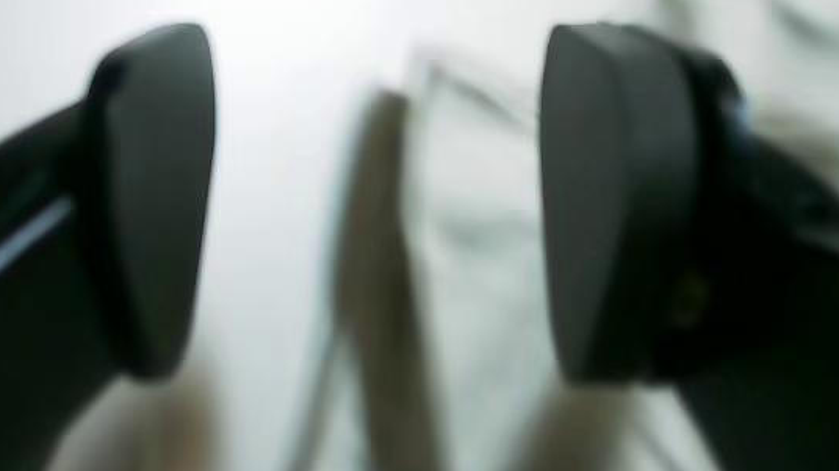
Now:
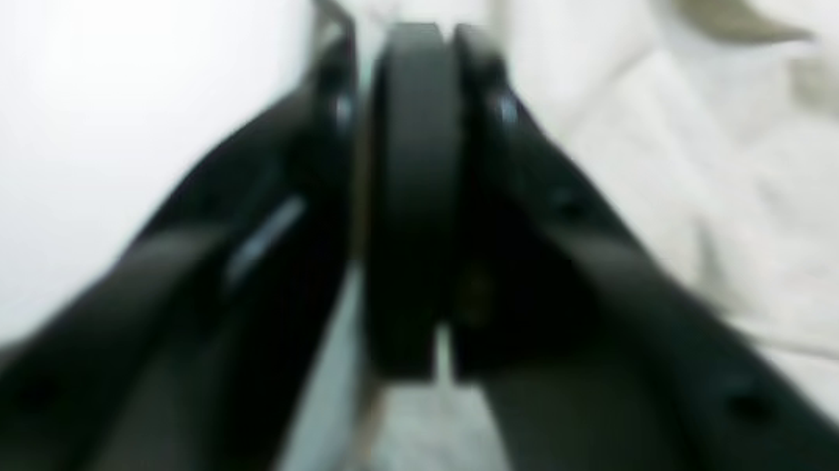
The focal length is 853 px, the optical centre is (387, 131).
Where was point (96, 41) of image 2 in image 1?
[444, 26]
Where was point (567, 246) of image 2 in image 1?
on the gripper
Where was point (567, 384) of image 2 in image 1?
on the gripper
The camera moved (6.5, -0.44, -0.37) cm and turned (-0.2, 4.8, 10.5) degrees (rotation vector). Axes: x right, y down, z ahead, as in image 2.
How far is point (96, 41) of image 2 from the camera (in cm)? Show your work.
Match in image 1: (444, 26)
Lens distortion: small
Without the rotation = (444, 26) rotated by (0.2, -4.8, -10.5) degrees = (353, 21)
Parallax in x = 353 - 96 = 257 px
Pixels from centre = 353 - 387 = -34 px
Depth = (focal length × move right - pixels from centre × move ahead) / parallax = (853 × 6.5 - (-34) × (-0.37)) / 257 = (5544.5 - 12.58) / 257 = 5531.92 / 257 = 21.5 cm
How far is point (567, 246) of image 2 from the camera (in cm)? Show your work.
Match in image 1: it moves with the camera, so can't triangulate
Depth ≈ 8.0 cm
